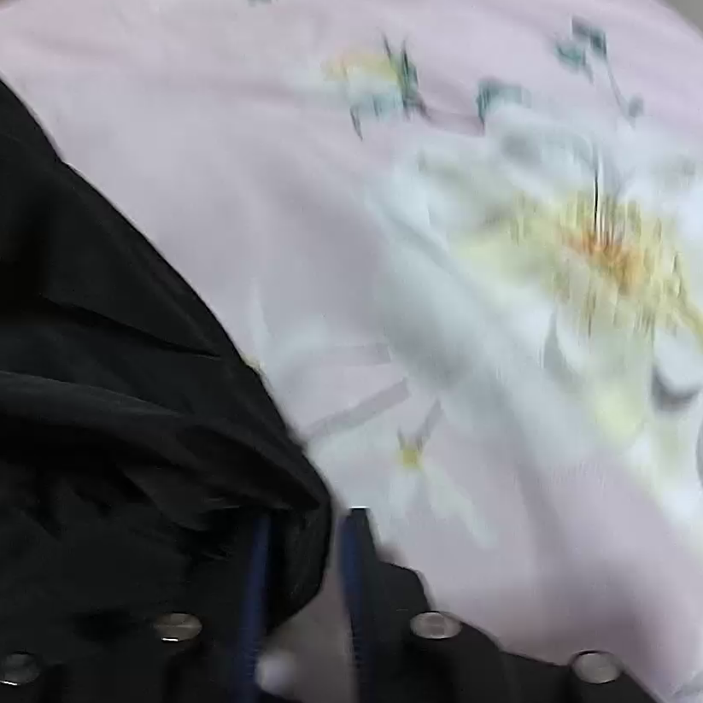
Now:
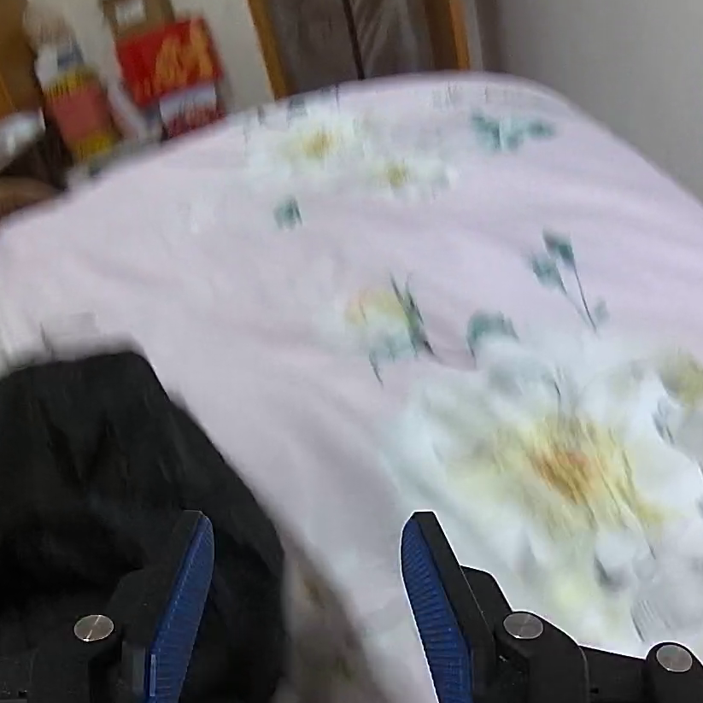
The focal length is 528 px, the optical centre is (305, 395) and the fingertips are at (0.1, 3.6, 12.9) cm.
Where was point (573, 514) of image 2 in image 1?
[620, 302]
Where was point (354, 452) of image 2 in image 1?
[336, 200]
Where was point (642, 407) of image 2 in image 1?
[695, 208]
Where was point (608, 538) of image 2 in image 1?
[666, 341]
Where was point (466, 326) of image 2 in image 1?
[476, 88]
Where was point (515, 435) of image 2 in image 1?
[541, 205]
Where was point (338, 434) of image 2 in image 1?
[318, 180]
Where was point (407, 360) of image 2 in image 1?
[397, 119]
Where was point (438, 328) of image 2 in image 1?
[438, 91]
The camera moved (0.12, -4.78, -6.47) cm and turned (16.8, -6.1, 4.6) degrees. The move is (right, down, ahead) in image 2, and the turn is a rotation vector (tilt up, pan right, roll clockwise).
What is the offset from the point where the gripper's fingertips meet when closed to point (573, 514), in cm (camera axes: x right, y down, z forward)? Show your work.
Match in image 1: (620, 302)
Lens distortion: noticeable, but triangulation still works here
Corrected for the turn = (620, 302) rotated by (-16.8, 6.1, -4.6) degrees = (693, 428)
Disparity in x = 693 - 573 = 120 px
Pixels from centre = 693 - 305 = 388 px
Depth = (focal length * move right - pixels from centre * move ahead) / disparity = (528 * 0.12 - 388 * (-6.47)) / 120 = (63.36 - (-2510.36)) / 120 = 2573.72 / 120 = 21.4 cm
Right of the camera ≈ 12.3 cm
Down from the camera ≈ 5.4 cm
From the fingertips = (right, down, depth) - fingertips = (12.3, 5.4, 21.4) - (0.1, 3.6, 12.9) = (12.2, 1.8, 8.5) cm
Between the fingers? no
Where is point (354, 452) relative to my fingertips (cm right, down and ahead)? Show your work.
Match in image 1: (336, 200)
Lens distortion: too large to triangulate
Depth by eye ≈ 27.6 cm
Right of the camera = (x - centre x) * depth / focal length = (354 - 305) * 27.6 / 528 = 2.6 cm
Down from the camera = (y - centre y) * depth / focal length = (452 - 395) * 27.6 / 528 = 3.0 cm
From the fingertips = (right, down, depth) - fingertips = (2.6, 3.0, 27.6) - (0.1, 3.6, 12.9) = (2.5, -0.6, 14.7) cm
Between the fingers? no
